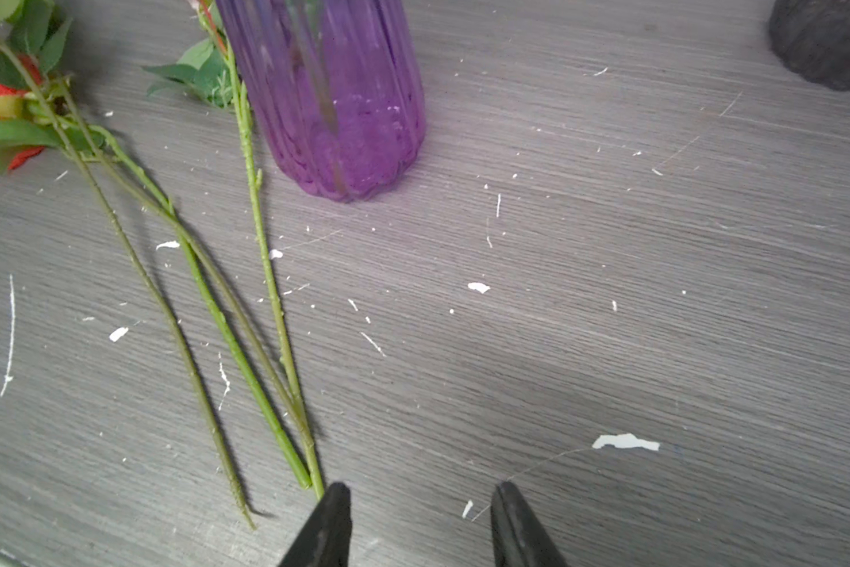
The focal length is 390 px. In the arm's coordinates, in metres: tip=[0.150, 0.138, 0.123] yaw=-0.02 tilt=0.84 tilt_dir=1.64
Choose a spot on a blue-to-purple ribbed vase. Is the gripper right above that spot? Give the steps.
Blue-to-purple ribbed vase: pixel (308, 1)
Where the gripper would land: (443, 465)
Offset right in the picture: about -0.047 m
Offset up in the picture: about 0.177 m
Picture right, in the arm's axes = (cos(yaw), sin(yaw)) = (cos(-0.02), sin(-0.02)) = (1.000, -0.020)
Picture up, in the arm's axes = (-sin(yaw), cos(yaw)) = (0.020, 1.000)
Move = offset right * picture right + offset up * picture up = -0.047 * (1.000, -0.020) + 0.177 * (0.020, 1.000) = (-0.043, 0.178) m
Goal = tip + move = (0.150, 0.138) + (-0.043, 0.178) = (0.107, 0.316) m
Distance to move = sqrt((-0.043)^2 + 0.178^2) = 0.183 m
Lined up (within 0.02 m)? 0.183 >= 0.02, so no
